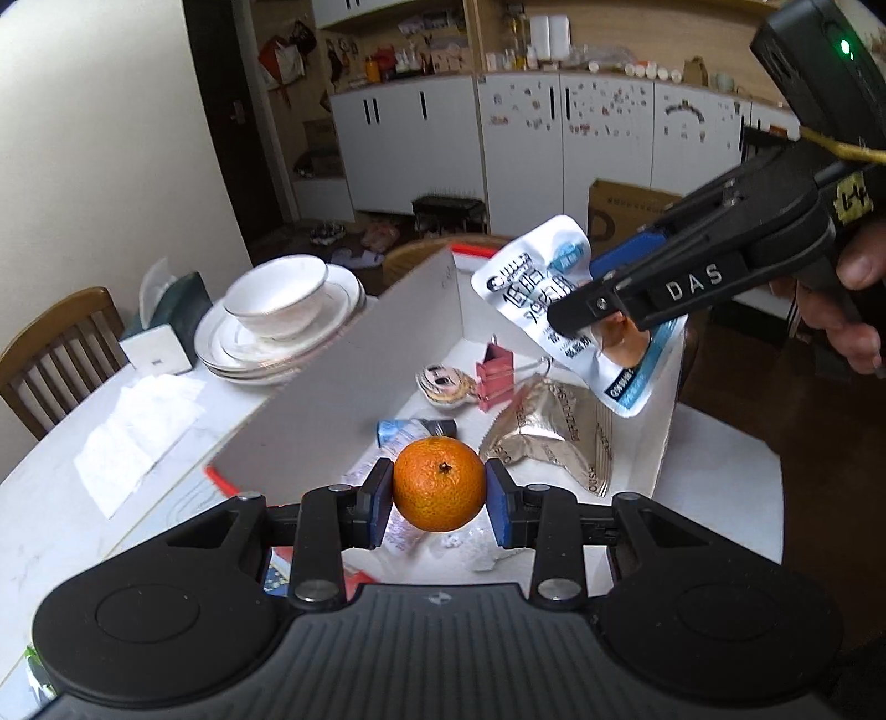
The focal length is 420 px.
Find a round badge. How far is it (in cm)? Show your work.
Pixel: (446, 382)
Edge pixels: (418, 387), (476, 387)
Apparent size = 476 - 418 = 58 px
Real size ≈ 4.9 cm
Depth = focal length · real size / apparent size = 420 · 4.9 / 58 = 35.5 cm
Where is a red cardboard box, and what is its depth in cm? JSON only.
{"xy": [354, 382], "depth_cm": 30.3}
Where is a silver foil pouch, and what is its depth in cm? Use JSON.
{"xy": [554, 438], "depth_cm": 28.5}
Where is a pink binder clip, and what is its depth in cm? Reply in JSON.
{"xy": [494, 377], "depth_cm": 33.6}
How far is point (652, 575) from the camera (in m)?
0.059
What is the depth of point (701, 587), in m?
0.052
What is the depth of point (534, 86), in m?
1.474
